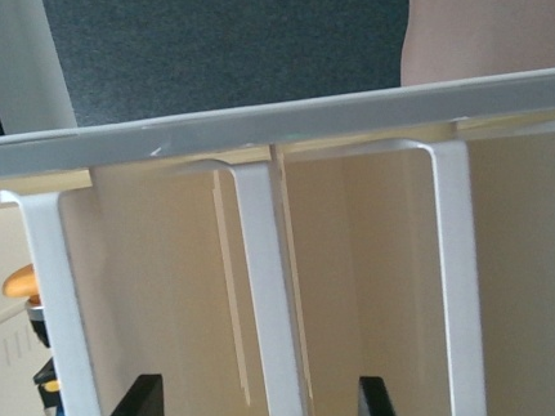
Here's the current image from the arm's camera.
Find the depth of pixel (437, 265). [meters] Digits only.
0.183

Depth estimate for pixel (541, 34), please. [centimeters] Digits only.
27.4

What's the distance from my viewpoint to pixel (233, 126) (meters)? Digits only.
0.161

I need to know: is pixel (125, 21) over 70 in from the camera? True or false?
True.

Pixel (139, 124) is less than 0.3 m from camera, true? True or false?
True.

